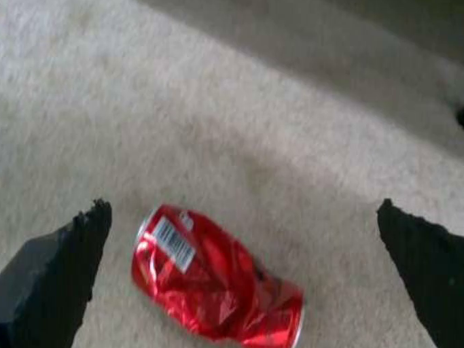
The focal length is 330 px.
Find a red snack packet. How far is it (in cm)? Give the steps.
Position in the image: (198, 271)
Edges: (186, 327), (247, 249)
Apparent size = √((247 - 186)² + (327 - 249)²) = 99 px
True size ≈ 7.5 cm
Depth = focal length · true size / apparent size = 330 · 7.5 / 99 = 25.0 cm
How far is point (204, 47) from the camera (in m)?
0.405
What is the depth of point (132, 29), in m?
0.398
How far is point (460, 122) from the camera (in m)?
0.426
